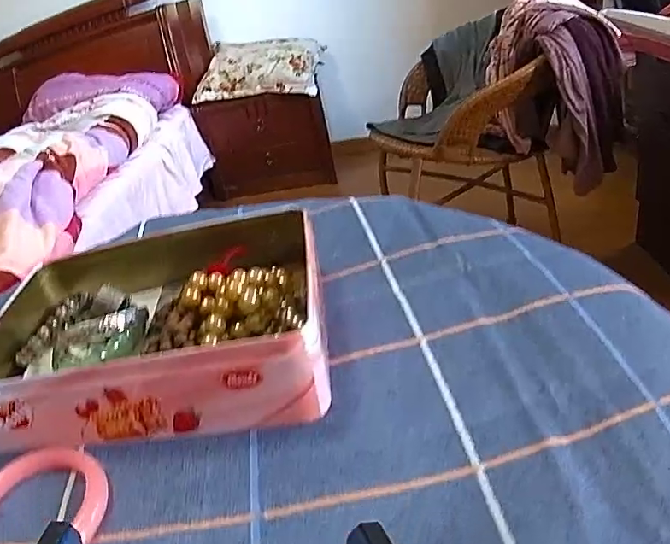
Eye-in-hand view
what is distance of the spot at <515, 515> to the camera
7 in
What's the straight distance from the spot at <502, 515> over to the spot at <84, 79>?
89 in
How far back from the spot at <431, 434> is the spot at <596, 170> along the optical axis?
33 in
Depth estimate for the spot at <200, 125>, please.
82 in
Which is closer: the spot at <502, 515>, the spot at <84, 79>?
the spot at <502, 515>
